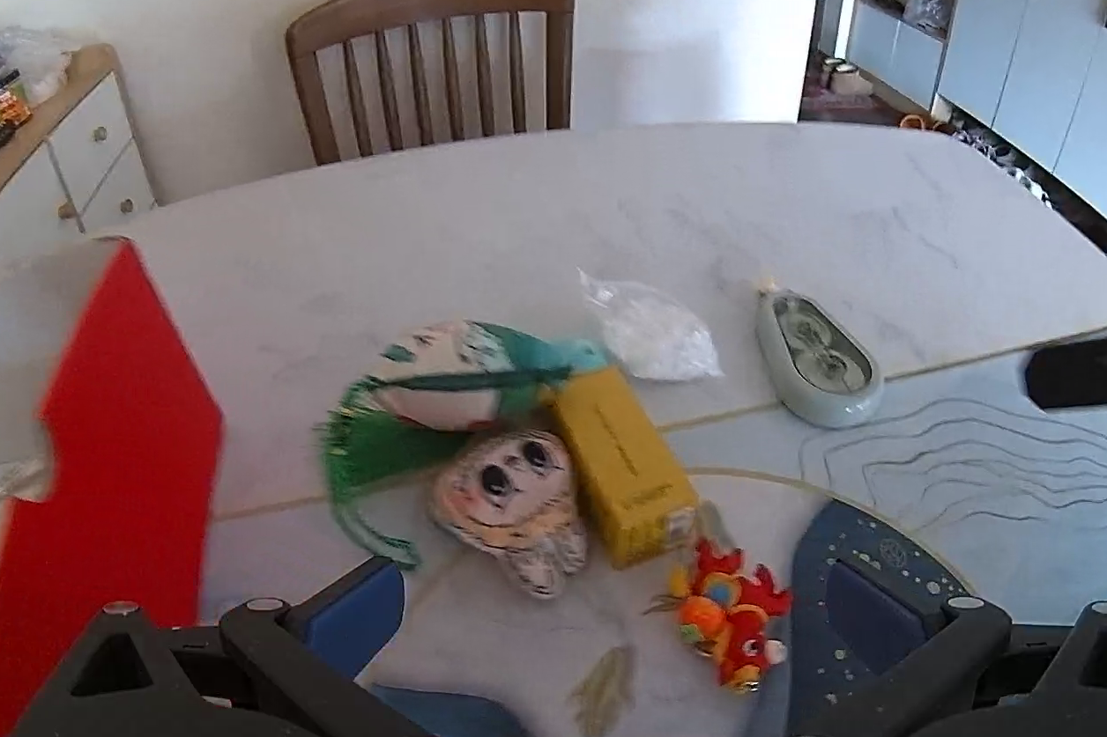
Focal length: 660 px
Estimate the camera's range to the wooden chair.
Roughly 94.5cm
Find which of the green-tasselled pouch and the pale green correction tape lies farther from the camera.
The pale green correction tape
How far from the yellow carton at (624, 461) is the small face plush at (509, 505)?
Roughly 4.4cm
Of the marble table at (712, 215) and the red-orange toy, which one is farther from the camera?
The marble table
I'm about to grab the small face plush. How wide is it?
Roughly 5.8cm
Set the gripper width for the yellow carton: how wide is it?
Roughly 3.4cm
